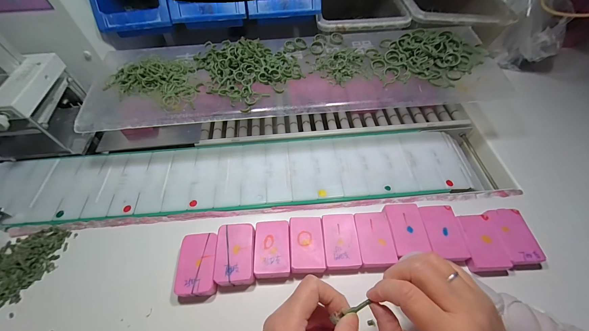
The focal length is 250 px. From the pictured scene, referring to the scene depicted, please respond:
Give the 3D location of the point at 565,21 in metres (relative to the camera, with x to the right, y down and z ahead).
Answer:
(0.508, -0.269, 0.470)

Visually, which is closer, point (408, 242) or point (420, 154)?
point (408, 242)

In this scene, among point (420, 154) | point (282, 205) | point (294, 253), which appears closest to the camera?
point (294, 253)

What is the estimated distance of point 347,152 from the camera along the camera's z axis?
0.413 metres

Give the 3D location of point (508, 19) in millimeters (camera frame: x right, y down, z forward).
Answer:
(387, -265, 454)

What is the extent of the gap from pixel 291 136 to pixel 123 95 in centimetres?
26.2

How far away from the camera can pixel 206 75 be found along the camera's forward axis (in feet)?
1.256

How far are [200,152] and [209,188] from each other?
7.6cm

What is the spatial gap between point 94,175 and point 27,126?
12.5 centimetres

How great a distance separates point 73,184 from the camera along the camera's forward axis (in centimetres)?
39.1

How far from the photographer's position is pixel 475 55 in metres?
0.400

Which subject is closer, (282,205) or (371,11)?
(282,205)

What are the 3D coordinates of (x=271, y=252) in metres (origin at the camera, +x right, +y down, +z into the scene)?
(-0.028, 0.108, 0.311)

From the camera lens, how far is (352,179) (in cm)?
38.6

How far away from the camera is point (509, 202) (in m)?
0.721

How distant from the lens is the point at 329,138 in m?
0.430

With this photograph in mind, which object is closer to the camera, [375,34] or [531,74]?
[375,34]

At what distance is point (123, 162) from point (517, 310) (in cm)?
54.5

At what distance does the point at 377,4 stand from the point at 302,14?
25.1 centimetres

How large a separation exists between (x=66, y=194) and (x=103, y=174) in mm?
56

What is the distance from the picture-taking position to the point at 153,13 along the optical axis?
414 mm

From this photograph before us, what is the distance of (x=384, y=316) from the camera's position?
0.209m

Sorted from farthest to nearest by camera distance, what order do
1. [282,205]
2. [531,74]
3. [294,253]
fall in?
[531,74]
[282,205]
[294,253]
